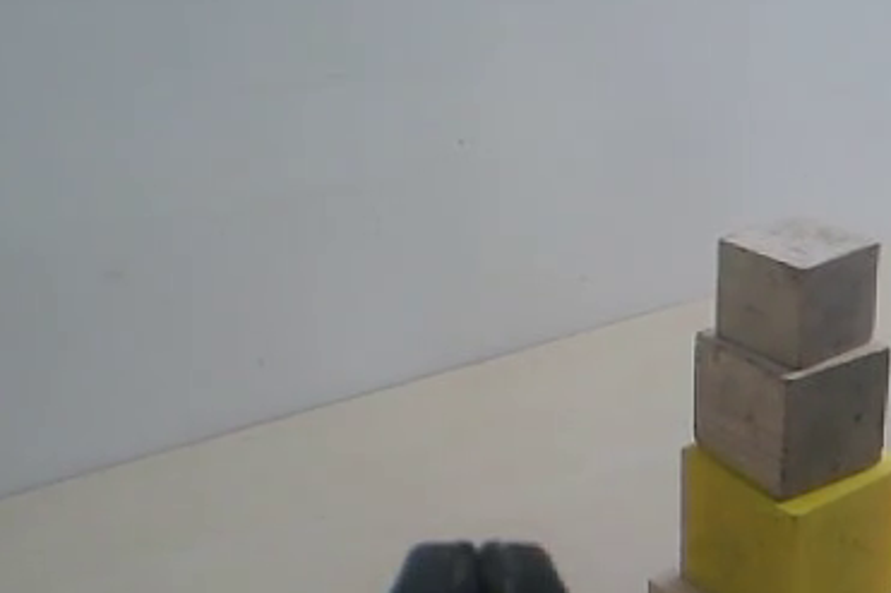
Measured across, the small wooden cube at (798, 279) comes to fifty-three millimetres.
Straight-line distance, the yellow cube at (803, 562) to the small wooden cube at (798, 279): one hundred seven millimetres.
